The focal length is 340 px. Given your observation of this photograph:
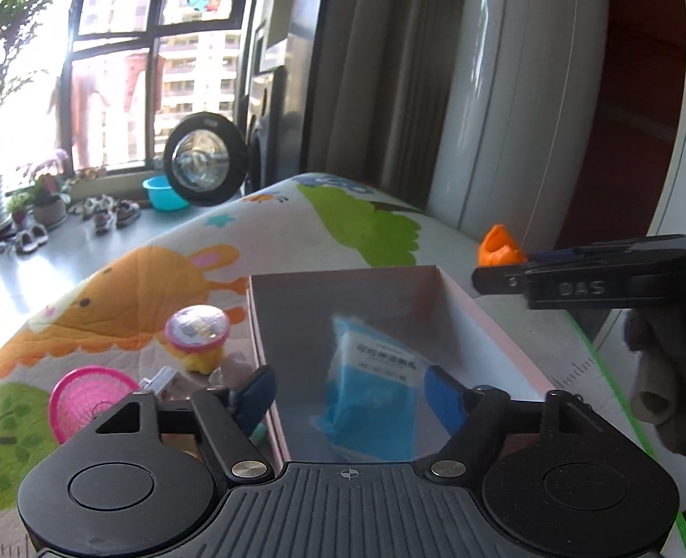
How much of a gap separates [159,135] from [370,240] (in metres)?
2.32

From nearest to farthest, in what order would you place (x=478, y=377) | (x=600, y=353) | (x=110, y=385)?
(x=110, y=385) < (x=478, y=377) < (x=600, y=353)

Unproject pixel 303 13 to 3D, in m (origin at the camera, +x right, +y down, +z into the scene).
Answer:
(-0.110, -0.715, 0.696)

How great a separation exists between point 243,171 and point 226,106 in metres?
0.99

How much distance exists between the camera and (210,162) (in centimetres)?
154.2

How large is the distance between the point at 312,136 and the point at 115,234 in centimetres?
149.2

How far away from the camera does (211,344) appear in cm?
24.7

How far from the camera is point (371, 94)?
70.6 centimetres

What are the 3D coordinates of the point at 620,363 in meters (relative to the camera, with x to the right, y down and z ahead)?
(0.538, 0.158, 0.473)

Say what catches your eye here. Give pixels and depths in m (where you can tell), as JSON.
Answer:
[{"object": "blue packet", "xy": [373, 389]}, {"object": "cartoon mat", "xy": [329, 216], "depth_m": 0.525}]

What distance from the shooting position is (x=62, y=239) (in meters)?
1.50

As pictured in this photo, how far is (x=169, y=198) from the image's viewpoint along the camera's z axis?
1.83 m

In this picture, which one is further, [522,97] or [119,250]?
[119,250]

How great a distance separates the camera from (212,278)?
14.83 inches

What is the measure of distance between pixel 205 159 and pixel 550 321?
5.381 ft

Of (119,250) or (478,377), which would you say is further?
(119,250)

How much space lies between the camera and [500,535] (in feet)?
0.12

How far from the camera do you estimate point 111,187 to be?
1923 millimetres
